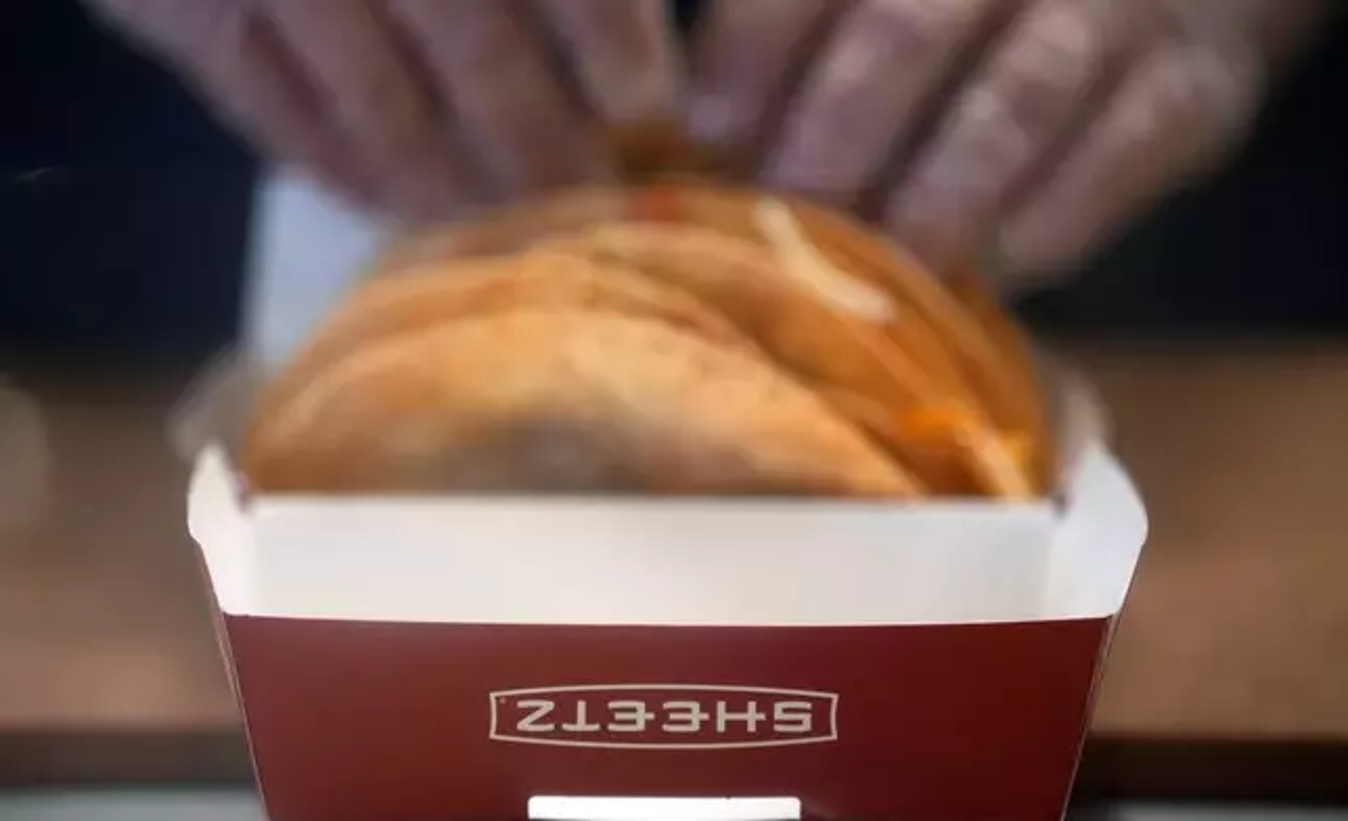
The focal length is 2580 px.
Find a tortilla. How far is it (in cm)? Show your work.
Location: (557, 415)
Edges: (262, 415), (915, 484)
Span in the image = √((915 - 262)² + (484 - 415)²) = 657 px
Actual span ≈ 12.0 cm
Depth = focal length × actual span / span in the image = 2580 × 12.0 / 657 = 47.1 cm
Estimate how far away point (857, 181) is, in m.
0.520
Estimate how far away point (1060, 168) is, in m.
0.527
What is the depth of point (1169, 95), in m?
0.530
